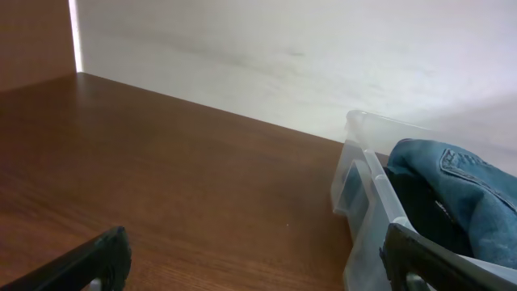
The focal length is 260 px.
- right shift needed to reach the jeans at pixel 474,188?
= Yes.
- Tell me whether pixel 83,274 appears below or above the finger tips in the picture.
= Below.
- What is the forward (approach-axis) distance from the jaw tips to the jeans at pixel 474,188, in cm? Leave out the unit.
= 11.8
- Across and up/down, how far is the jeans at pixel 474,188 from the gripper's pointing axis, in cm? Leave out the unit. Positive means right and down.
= [19.0, 6.2]
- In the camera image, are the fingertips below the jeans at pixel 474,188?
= Yes.
